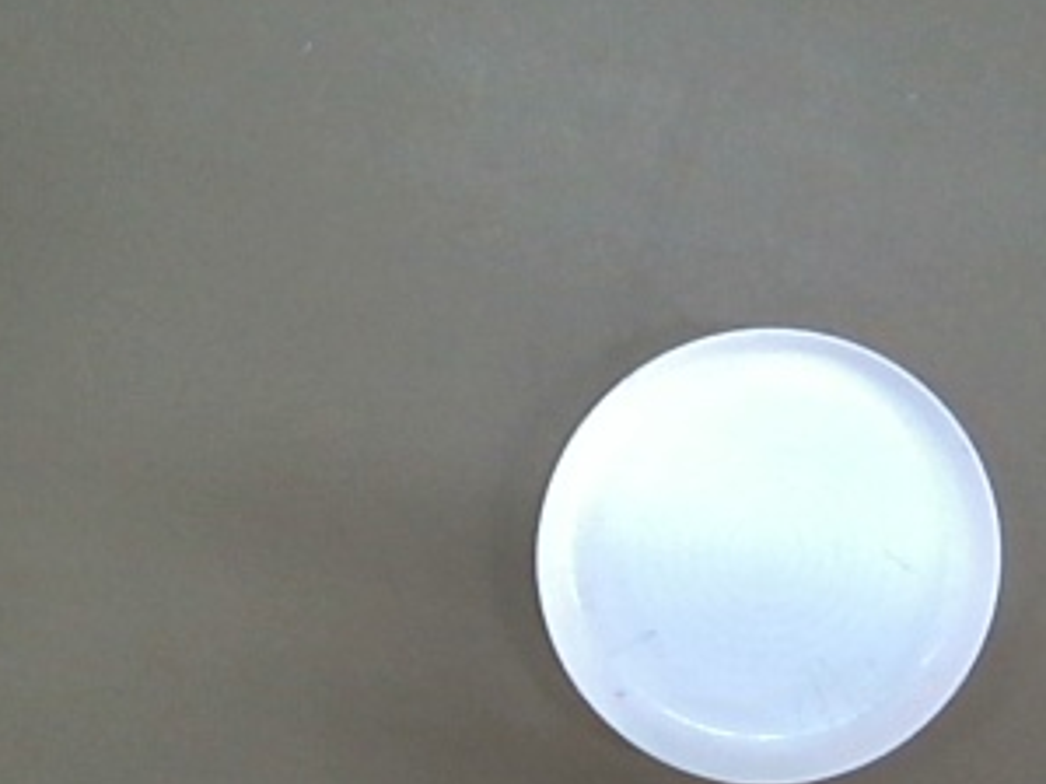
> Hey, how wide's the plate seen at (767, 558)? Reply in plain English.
The plate seen at (767, 558) has a width of 18.8cm.
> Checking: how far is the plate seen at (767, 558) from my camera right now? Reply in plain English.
By my estimate, the plate seen at (767, 558) is 55.6cm from the camera.
